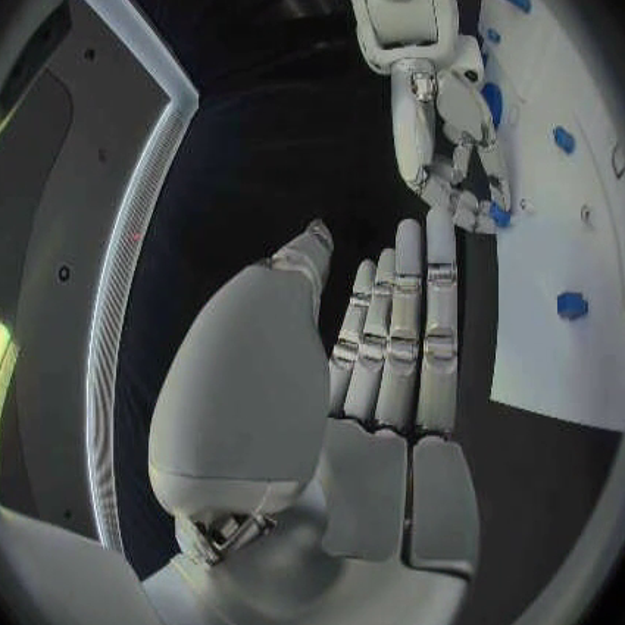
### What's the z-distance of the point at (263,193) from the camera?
I'd estimate 70.5 cm.

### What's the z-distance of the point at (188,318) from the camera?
I'd estimate 70.1 cm.

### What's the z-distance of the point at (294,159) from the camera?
I'd estimate 69.7 cm.

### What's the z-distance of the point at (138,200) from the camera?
I'd estimate 81.1 cm.

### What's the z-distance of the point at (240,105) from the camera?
I'd estimate 86.8 cm.

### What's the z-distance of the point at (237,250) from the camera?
I'd estimate 69.0 cm.

